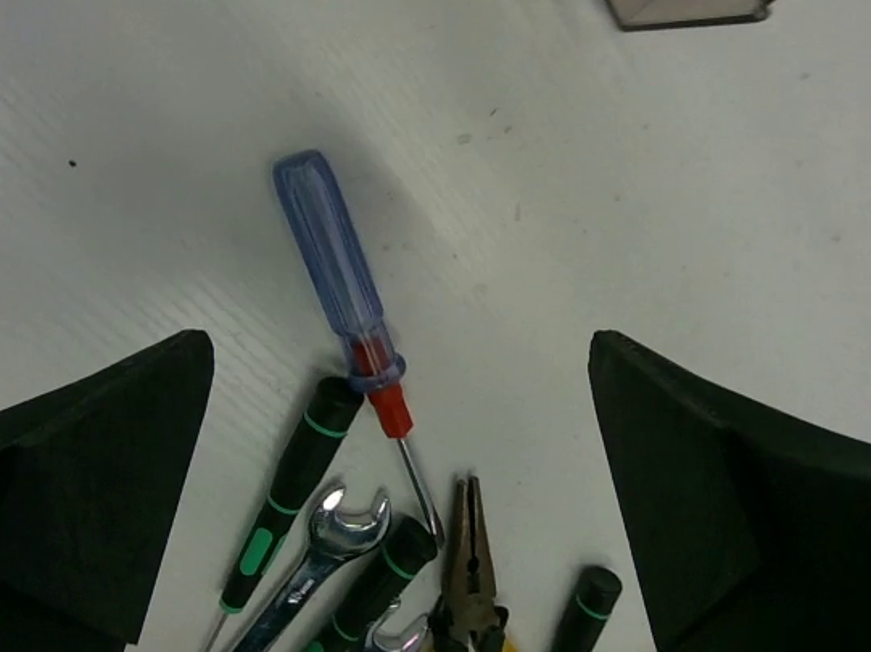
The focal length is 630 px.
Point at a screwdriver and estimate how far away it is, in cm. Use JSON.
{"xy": [306, 181], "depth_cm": 19.3}
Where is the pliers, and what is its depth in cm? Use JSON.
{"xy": [467, 618], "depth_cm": 26.6}
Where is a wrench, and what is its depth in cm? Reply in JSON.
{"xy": [342, 535], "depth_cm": 24.3}
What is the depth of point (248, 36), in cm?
19.0
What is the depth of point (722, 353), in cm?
28.4
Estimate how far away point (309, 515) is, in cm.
24.0
